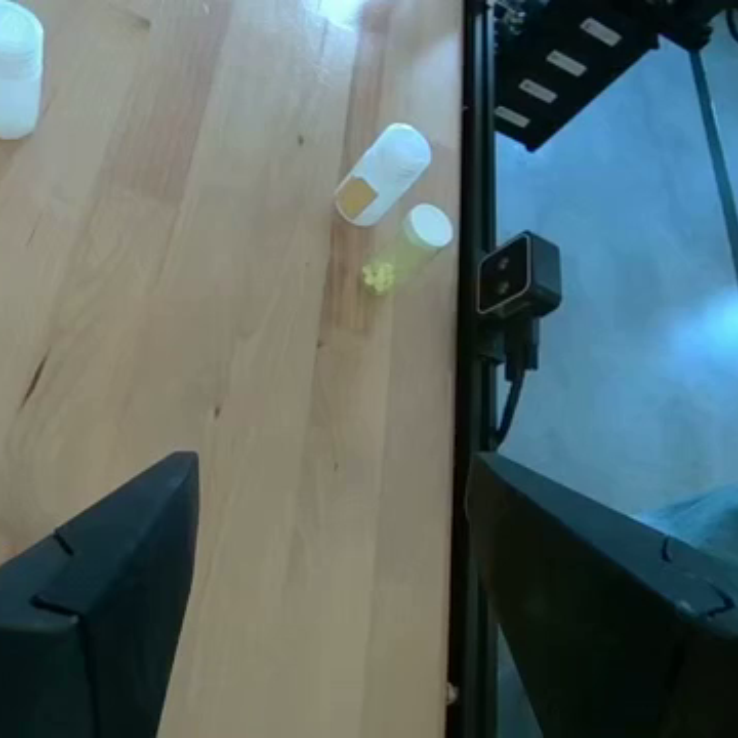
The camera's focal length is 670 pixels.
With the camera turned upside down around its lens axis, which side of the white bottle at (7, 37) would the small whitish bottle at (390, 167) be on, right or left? left
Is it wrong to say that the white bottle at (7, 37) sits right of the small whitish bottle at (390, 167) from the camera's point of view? yes
